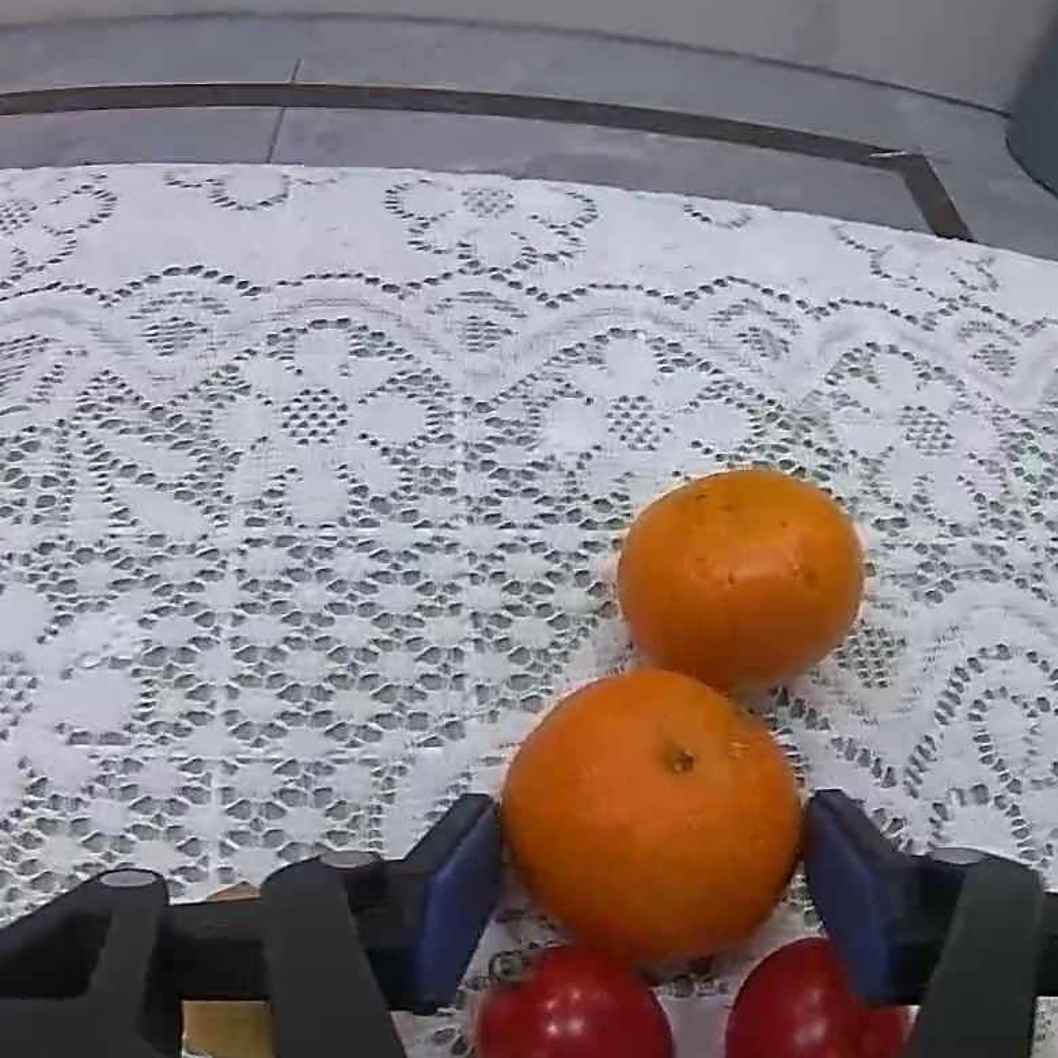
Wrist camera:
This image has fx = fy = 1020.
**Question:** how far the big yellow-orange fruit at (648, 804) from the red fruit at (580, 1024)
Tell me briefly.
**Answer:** Somewhere around 3.4 centimeters.

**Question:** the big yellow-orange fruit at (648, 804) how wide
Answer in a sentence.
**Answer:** It's about 4.6 centimeters across.

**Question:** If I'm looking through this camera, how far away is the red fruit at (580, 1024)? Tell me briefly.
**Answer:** Maybe 13.6 centimeters.

